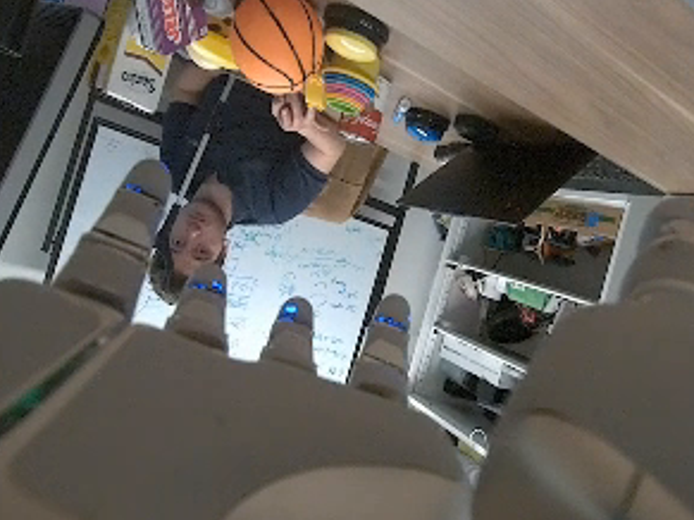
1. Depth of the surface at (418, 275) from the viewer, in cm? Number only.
253.1
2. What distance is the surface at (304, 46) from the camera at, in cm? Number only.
62.5
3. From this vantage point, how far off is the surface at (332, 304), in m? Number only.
2.184
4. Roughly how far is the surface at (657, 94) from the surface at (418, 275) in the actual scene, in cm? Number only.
208.6
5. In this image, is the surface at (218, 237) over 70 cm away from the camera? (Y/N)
Y
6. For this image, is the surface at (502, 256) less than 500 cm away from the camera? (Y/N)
Y
